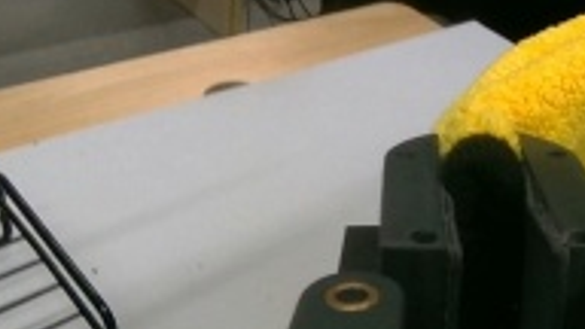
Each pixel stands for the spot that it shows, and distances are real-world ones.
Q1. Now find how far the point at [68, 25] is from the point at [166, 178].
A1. Close to 148 centimetres.

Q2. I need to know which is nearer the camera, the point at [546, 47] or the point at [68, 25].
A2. The point at [546, 47] is closer.

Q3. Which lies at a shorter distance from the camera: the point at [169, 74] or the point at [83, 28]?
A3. The point at [169, 74] sits closer.

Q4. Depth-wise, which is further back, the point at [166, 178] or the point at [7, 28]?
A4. The point at [7, 28] is the more distant one.

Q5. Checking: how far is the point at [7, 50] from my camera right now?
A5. Estimated at 165 centimetres.

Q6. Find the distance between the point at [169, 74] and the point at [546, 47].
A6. 43 centimetres or so.

